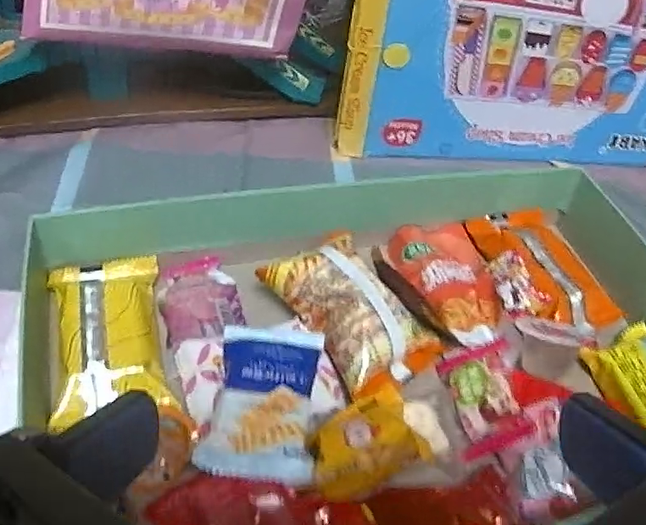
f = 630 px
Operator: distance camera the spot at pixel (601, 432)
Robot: 11.5 cm
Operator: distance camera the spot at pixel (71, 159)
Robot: 45.9 cm
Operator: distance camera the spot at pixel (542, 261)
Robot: 40.3 cm
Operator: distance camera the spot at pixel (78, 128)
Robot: 49.2 cm
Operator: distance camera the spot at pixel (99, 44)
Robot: 43.1 cm
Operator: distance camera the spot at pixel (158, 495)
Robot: 27.2 cm
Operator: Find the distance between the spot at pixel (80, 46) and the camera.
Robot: 46.1 cm
